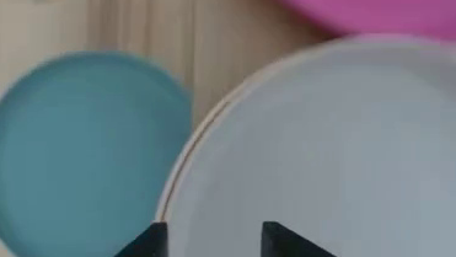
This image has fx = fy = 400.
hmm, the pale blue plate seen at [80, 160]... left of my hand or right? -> Left.
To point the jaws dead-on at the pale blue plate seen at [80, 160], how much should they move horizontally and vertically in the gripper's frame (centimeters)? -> Left: 9.6 centimeters and down: 5.5 centimeters.
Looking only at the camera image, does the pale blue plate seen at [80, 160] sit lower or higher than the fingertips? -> Higher.
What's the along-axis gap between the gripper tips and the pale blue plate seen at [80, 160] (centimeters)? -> Approximately 21.8 centimeters.
